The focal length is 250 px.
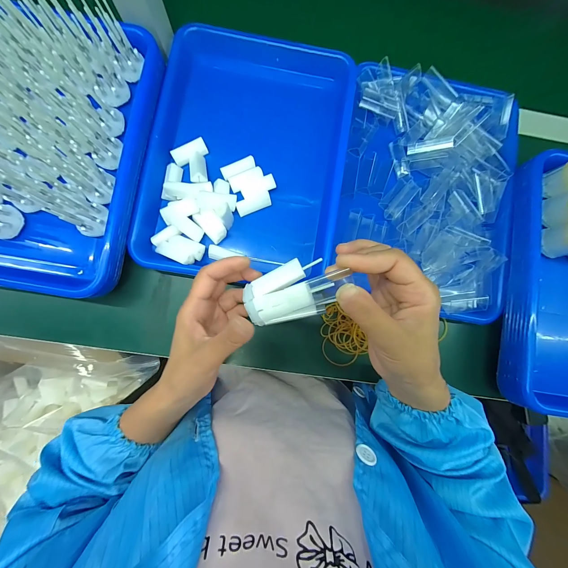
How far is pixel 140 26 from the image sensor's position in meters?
0.299

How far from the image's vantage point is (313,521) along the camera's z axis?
18.5cm

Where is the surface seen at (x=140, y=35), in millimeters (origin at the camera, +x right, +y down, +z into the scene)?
(-171, -296, 302)

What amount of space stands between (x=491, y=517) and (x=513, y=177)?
39.9 cm

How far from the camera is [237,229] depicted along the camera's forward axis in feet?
1.117

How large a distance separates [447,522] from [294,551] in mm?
155

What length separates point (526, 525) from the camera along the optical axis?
0.852ft

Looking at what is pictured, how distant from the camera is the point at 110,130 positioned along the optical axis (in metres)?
0.306

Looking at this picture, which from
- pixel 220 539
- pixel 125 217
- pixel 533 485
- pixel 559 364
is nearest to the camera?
pixel 220 539

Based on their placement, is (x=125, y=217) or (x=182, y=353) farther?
(x=125, y=217)

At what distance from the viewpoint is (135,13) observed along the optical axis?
0.294 meters

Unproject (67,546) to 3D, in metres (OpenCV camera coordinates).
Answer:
(-0.164, 0.199, 0.192)

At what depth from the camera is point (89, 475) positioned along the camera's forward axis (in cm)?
24.0

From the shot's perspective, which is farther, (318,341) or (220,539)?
(318,341)

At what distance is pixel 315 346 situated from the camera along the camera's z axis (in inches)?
13.41

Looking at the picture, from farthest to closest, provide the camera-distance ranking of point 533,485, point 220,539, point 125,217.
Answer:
point 533,485, point 125,217, point 220,539

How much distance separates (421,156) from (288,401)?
376mm

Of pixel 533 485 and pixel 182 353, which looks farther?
pixel 533 485

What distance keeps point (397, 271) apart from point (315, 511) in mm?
190

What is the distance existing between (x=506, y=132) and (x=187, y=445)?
21.27 inches

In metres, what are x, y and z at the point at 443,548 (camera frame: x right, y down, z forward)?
(0.137, 0.227, 0.218)

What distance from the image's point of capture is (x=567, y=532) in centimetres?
66.9

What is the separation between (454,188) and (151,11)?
0.432 m
